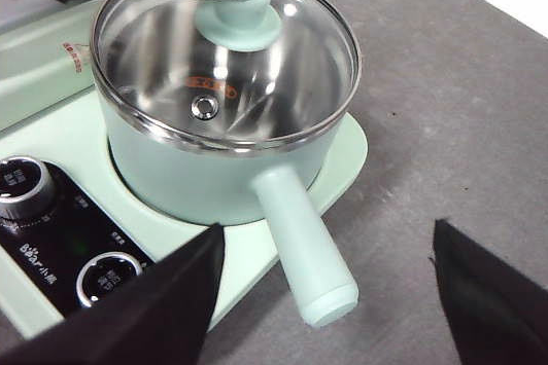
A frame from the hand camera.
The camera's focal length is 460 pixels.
(1) In the left-right direction, how far is the knob seen at x=22, y=181 from the fingers?
1. 17.7 centimeters right
2. 17.7 centimeters left
Solution: 2
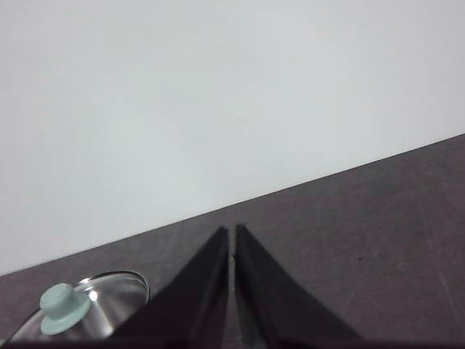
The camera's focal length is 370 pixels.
(2) In the left-right direction, how far is the lid seen at x=87, y=311 from the fingers?
1. 13.5 centimeters left
2. 13.5 centimeters right
Solution: 1
